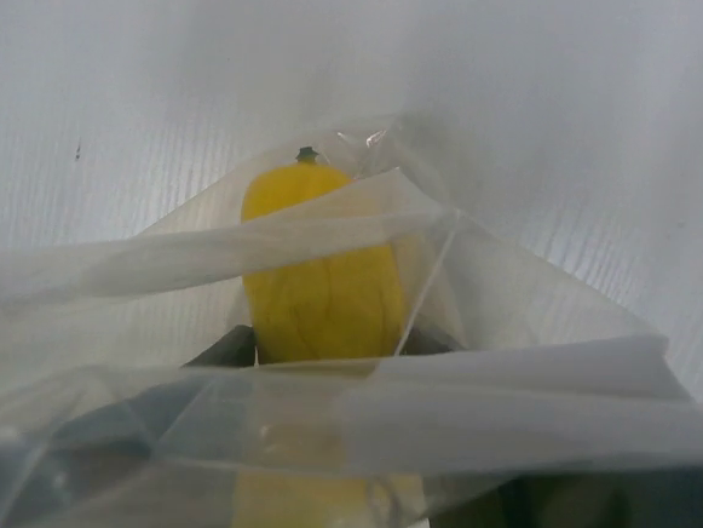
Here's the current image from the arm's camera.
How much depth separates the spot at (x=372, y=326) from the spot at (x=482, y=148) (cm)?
approx. 4.7 cm
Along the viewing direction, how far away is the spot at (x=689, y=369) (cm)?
approx. 16.3 cm
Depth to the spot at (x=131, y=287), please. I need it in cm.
approx. 18.7 cm
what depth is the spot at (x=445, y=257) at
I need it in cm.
approx. 16.7 cm
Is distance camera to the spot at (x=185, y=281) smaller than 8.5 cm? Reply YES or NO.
NO
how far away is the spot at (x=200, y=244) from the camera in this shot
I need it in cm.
approx. 17.7 cm
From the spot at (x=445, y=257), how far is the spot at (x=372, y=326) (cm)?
approx. 6.2 cm
